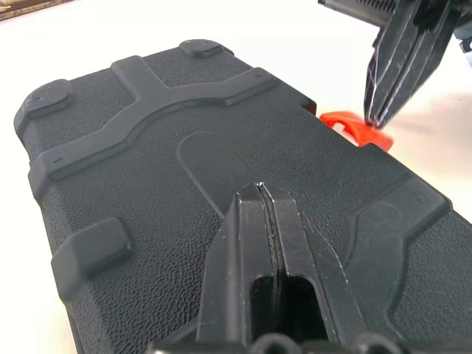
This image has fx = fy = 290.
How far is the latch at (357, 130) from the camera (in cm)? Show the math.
Real span ≈ 3.6 cm
Endpoints: (329, 112), (388, 150)
Apparent span = √((388 − 329)² + (150 − 112)²) = 70 px
Distance from the camera = focal length × real span ÷ apparent span = 290 × 3.6 ÷ 70 = 14.9 cm
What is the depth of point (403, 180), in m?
0.125
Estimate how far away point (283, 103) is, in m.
0.159
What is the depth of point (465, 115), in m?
0.233
